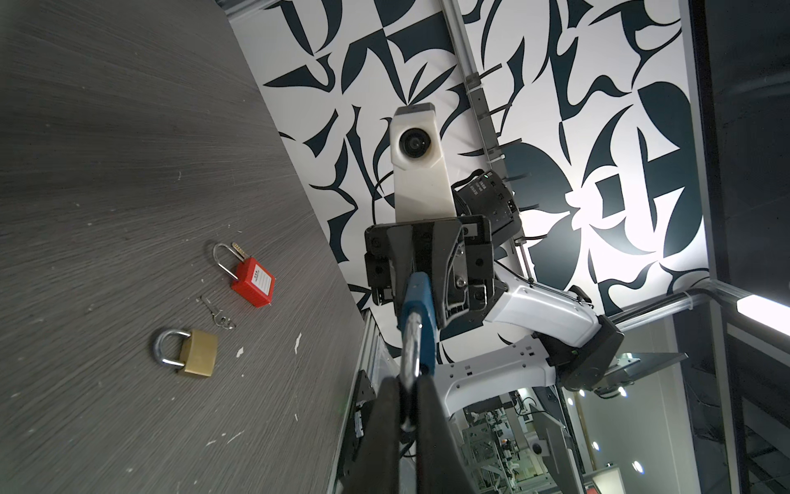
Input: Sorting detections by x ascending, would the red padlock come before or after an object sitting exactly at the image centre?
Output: Before.
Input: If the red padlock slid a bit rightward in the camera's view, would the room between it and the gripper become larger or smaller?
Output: Smaller.
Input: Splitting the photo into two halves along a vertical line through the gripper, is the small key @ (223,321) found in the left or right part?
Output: Left.
